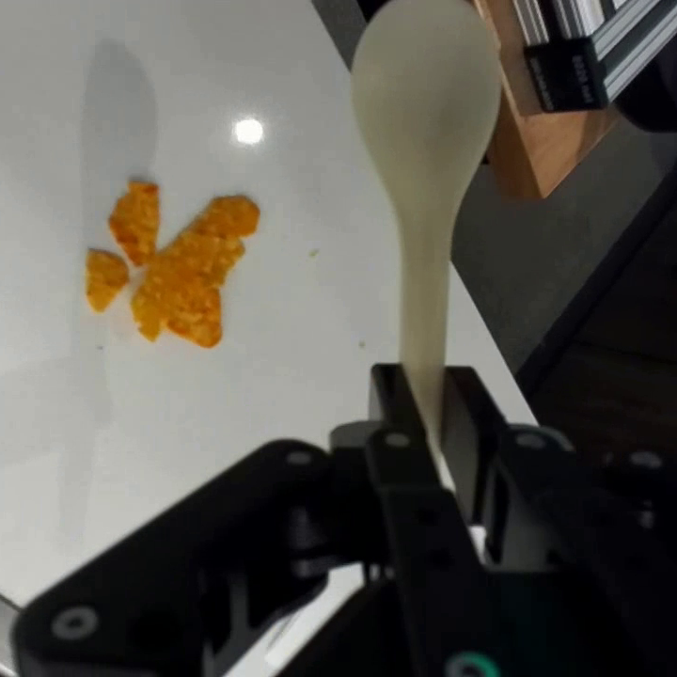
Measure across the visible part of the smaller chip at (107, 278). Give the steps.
True size ≈ 1.7 cm
Edge pixels: (107, 252), (107, 307)
Apparent size = 307 − 252 = 55 px
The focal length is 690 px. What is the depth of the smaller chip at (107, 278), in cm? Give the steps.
Depth = focal length × true size ÷ apparent size = 690 × 1.7 ÷ 55 = 21.3 cm
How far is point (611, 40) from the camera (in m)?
0.339
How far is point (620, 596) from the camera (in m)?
0.081
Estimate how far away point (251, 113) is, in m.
0.226
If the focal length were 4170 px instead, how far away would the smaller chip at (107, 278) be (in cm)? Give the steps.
Depth = focal length × true size ÷ apparent size = 4170 × 1.7 ÷ 55 = 128.9 cm
